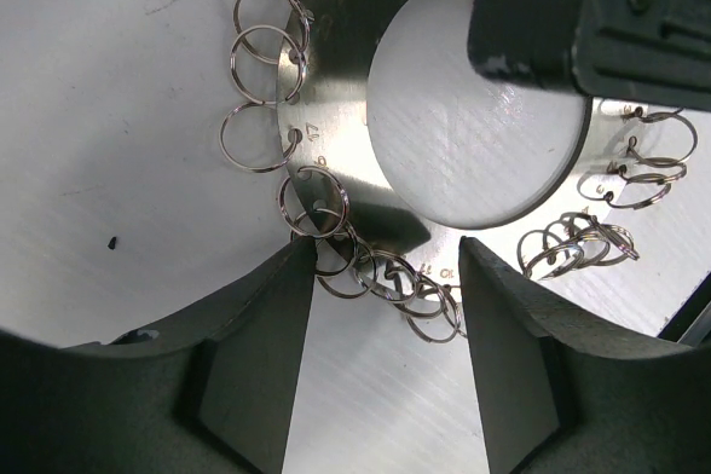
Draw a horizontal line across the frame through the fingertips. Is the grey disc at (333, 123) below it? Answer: no
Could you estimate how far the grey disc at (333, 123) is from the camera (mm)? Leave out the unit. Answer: 148
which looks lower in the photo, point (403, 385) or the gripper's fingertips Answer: point (403, 385)
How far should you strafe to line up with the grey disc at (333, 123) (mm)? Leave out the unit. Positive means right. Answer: -16
